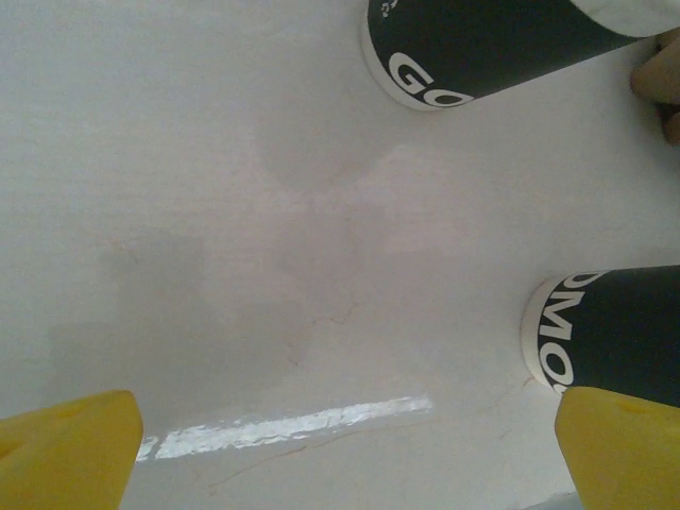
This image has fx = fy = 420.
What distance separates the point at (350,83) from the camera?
Roughly 17.7 cm.
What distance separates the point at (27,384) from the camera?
Roughly 13.1 cm.
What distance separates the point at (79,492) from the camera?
Roughly 7.5 cm.
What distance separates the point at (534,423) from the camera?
Roughly 21.5 cm.
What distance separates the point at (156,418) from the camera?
Roughly 14.6 cm.
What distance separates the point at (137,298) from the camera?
Roughly 14.4 cm.
